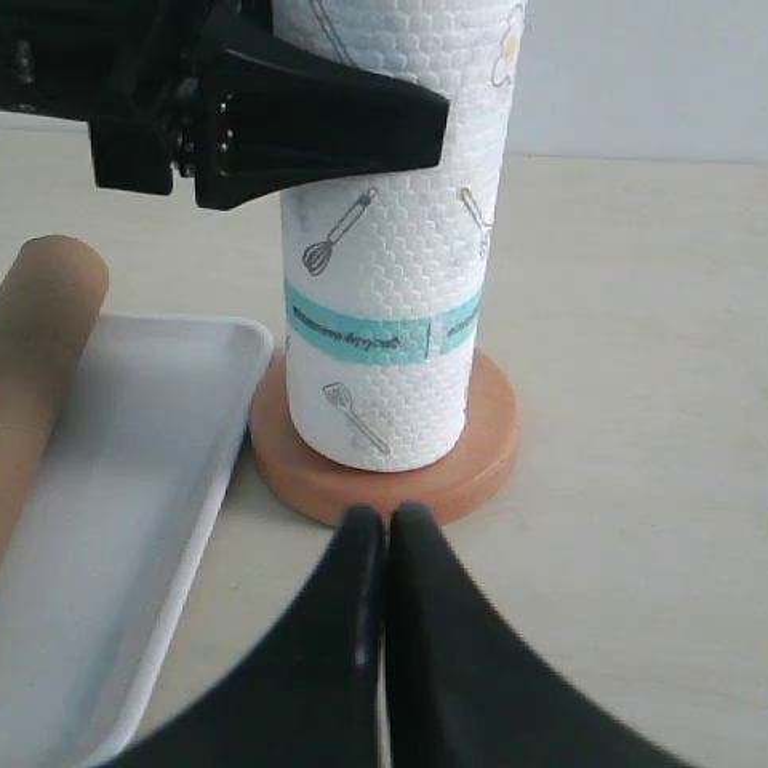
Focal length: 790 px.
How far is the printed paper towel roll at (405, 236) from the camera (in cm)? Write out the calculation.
True size ~ 7.2 cm
Endpoints: (284, 236), (490, 236)
Apparent size = 490 - 284 = 206 px
Distance = focal length * true size / apparent size = 790 * 7.2 / 206 = 27.6 cm
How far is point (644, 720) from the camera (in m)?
0.27
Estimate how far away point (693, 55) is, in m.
0.59
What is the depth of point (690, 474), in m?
0.36
